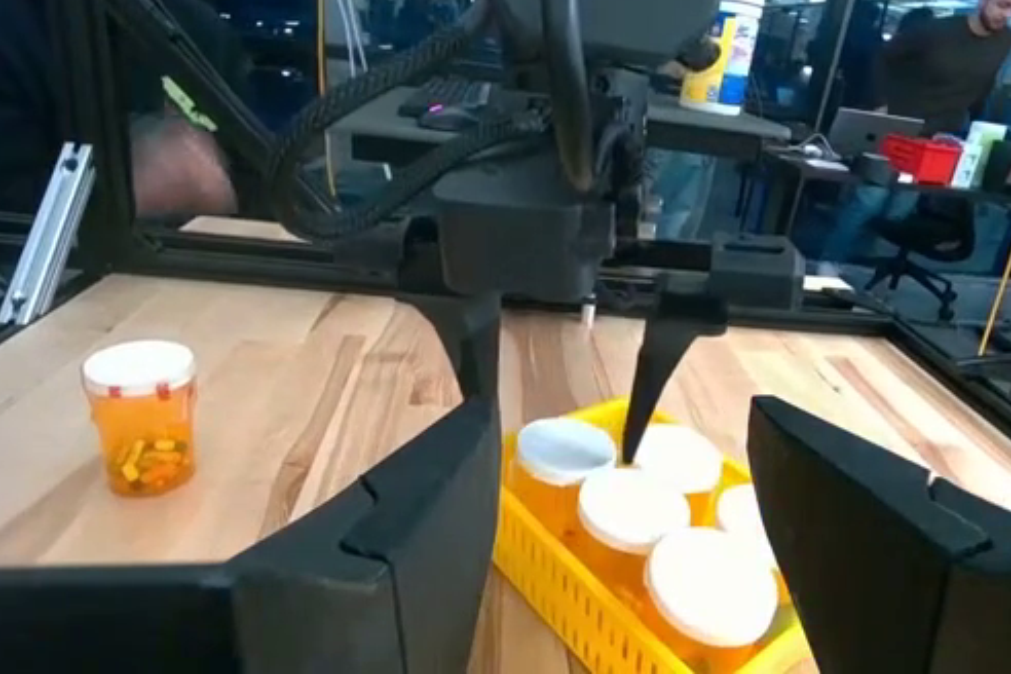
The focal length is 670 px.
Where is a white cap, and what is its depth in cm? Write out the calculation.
Pixel: (712, 584)
Endpoints: (664, 540), (760, 636)
Apparent span = sqrt((760 - 664)^2 + (636 - 540)^2) = 136 px
Real span ≈ 4.5 cm
Depth = focal length * real span / apparent span = 670 * 4.5 / 136 = 22.2 cm
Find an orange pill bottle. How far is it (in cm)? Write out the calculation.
Pixel: (140, 389)
Endpoints: (136, 341), (146, 493)
Apparent span = sqrt((146 - 136)^2 + (493 - 341)^2) = 152 px
Real span ≈ 7.5 cm
Depth = focal length * real span / apparent span = 670 * 7.5 / 152 = 33.1 cm
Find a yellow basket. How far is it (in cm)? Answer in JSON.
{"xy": [603, 631], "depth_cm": 24.5}
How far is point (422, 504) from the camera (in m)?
0.07
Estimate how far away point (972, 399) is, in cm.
55.0
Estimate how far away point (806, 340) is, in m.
0.63
